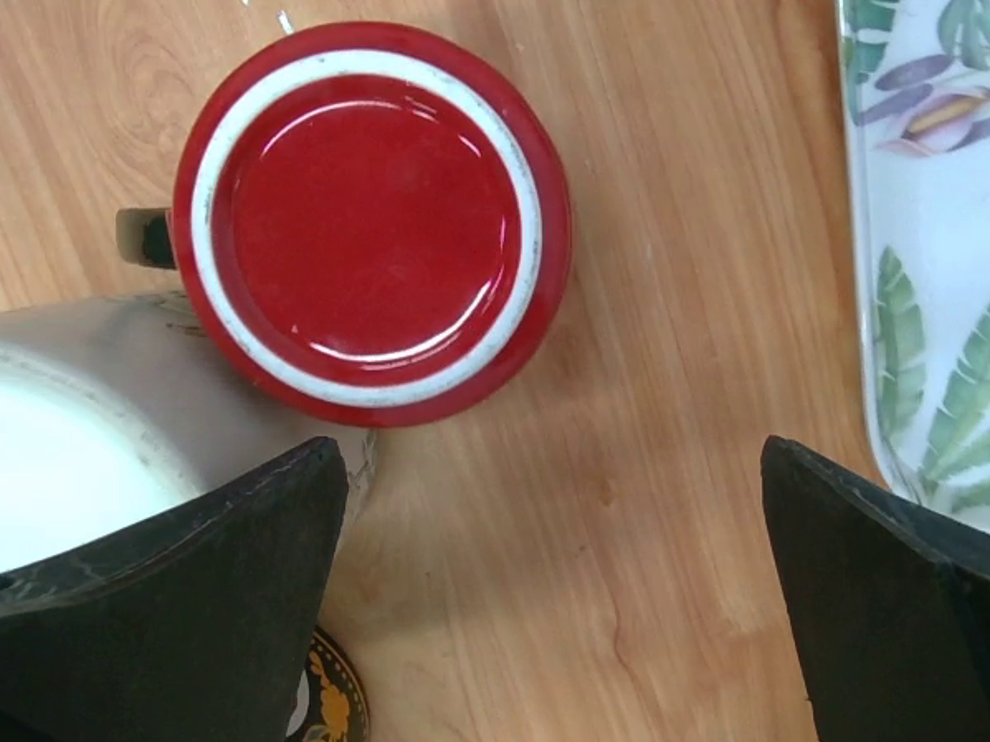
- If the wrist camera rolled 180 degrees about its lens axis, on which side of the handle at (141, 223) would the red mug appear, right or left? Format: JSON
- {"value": "left"}
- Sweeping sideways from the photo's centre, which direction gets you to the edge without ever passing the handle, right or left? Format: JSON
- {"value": "right"}
